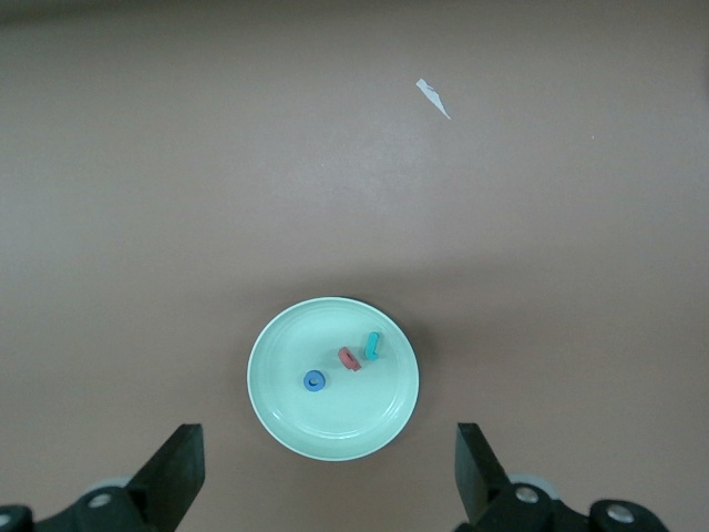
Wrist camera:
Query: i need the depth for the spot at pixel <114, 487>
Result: about 11.0 cm
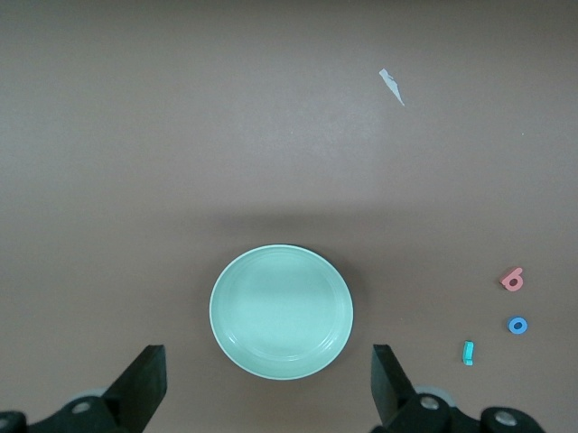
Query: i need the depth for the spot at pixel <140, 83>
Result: about 46.4 cm
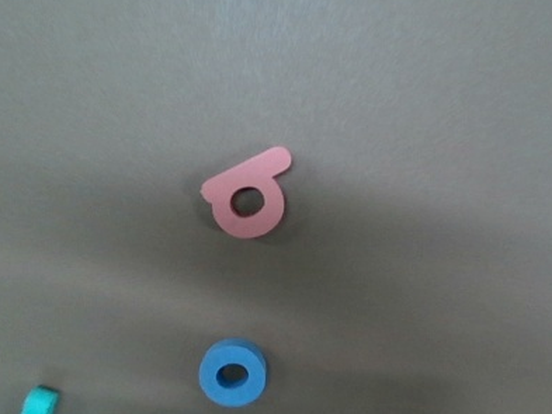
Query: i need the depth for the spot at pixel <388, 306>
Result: about 20.2 cm
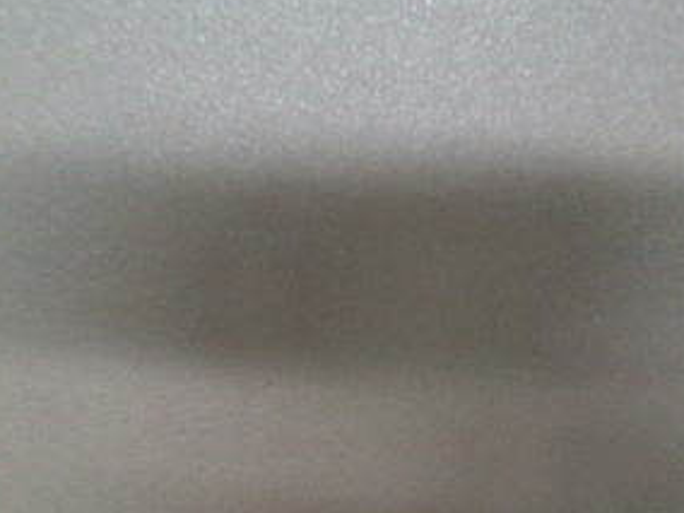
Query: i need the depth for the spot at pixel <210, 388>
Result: about 14.8 cm
